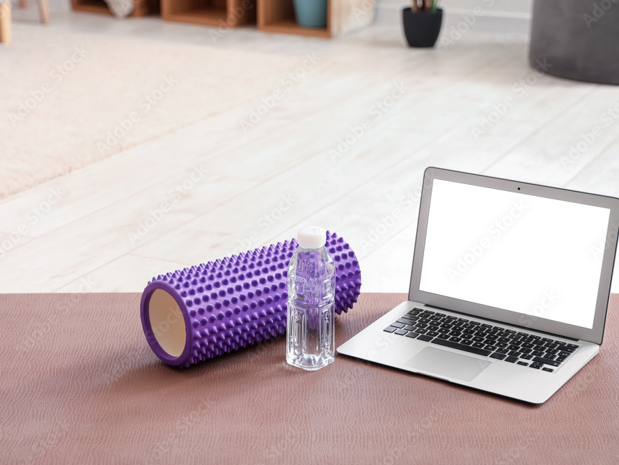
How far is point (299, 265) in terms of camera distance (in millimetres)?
977

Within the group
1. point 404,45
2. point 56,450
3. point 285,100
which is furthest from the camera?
point 404,45

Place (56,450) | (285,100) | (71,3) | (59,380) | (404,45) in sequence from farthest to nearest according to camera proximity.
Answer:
1. (71,3)
2. (404,45)
3. (285,100)
4. (59,380)
5. (56,450)

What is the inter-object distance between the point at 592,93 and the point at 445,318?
2.54 metres

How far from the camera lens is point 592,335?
3.29ft

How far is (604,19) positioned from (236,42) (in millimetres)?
1820

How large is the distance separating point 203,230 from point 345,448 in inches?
49.9

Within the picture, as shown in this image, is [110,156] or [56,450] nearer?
[56,450]

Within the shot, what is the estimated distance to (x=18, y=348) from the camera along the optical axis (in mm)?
1045

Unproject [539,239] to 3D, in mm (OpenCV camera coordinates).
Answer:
(296, 9, 1029)

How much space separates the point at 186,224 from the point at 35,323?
94 cm

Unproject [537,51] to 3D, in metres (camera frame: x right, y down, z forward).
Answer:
(1.04, -0.82, 3.63)

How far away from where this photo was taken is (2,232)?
1989 mm

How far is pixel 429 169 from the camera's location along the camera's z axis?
1.06 m

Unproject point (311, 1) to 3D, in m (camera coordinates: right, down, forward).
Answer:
(0.01, -1.27, 4.40)

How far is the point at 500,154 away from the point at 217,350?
1822 mm

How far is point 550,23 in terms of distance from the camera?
347cm

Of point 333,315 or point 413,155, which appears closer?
point 333,315

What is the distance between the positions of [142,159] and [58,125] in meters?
0.46

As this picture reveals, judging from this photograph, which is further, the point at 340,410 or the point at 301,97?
the point at 301,97

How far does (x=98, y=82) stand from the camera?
335cm

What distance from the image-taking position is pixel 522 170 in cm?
245

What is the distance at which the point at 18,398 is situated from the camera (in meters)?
0.92
